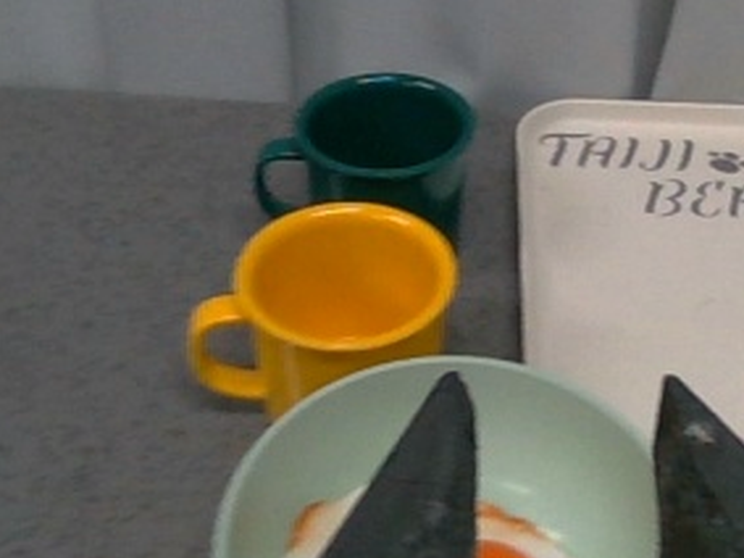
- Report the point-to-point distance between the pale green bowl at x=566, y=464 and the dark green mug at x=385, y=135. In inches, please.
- They're about 7.4 in apart.
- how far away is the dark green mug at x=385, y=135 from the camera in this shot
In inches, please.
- Close to 18.4 in.
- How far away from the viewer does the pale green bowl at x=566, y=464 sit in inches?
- 13.2 in.
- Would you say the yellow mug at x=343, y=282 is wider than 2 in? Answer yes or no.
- yes
